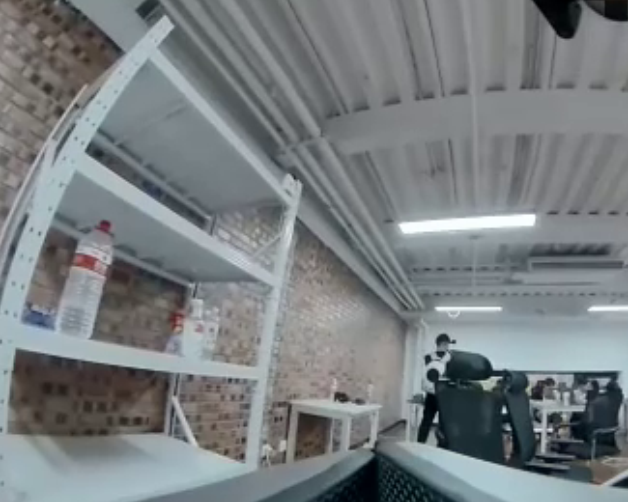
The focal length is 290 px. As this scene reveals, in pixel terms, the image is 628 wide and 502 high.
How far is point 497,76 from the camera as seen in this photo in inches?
62.40

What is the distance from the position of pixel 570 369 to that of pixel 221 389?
489.8cm

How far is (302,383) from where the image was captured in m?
2.425

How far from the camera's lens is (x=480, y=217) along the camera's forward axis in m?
2.121

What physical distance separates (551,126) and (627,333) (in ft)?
13.970

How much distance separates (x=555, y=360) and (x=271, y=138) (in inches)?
192.46

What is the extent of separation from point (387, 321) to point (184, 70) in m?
4.112

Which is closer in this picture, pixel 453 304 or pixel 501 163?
pixel 501 163

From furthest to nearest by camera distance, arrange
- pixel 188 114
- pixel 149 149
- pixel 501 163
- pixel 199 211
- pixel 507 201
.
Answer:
pixel 507 201 > pixel 501 163 > pixel 199 211 > pixel 149 149 > pixel 188 114

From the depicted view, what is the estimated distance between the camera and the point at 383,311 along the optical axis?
14.345 ft

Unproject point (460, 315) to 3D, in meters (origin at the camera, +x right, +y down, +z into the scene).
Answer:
(2.445, 1.040, 4.374)

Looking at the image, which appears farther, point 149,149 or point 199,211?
point 199,211

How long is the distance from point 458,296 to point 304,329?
3096 millimetres

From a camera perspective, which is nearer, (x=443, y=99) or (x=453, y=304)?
(x=443, y=99)

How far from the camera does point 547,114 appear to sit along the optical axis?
1.445 m

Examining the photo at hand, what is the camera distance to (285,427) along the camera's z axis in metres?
2.136

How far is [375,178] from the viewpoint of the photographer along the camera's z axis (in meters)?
2.863

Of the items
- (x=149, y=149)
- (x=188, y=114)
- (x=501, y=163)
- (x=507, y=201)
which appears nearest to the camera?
(x=188, y=114)

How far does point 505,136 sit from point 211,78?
213.3 centimetres

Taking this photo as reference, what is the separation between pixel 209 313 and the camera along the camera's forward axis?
1.214m

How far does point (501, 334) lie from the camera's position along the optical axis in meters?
3.941

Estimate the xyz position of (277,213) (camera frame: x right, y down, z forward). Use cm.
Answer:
(-28.9, -29.7, 235.5)

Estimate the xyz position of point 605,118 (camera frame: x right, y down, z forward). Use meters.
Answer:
(1.728, -0.946, 1.240)
